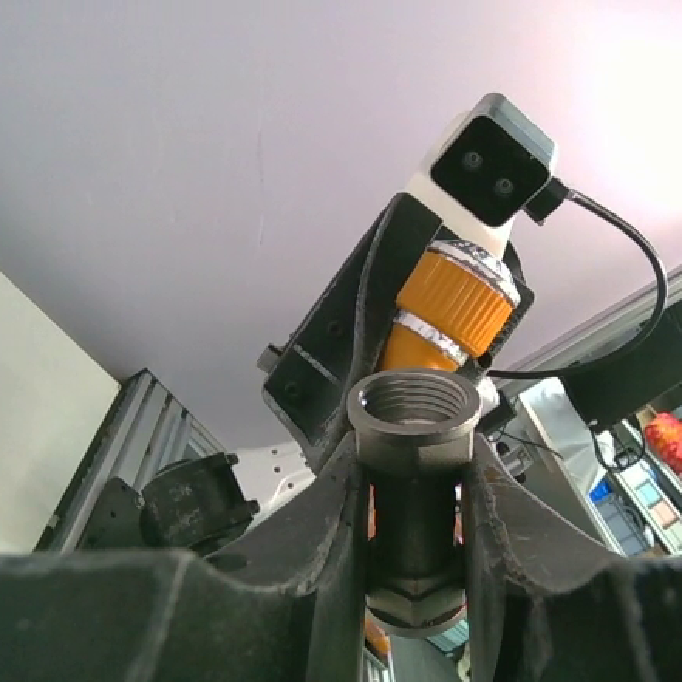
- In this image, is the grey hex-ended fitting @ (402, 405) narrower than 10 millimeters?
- No.
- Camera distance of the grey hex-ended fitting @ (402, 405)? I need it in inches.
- Estimated at 5.0 inches.
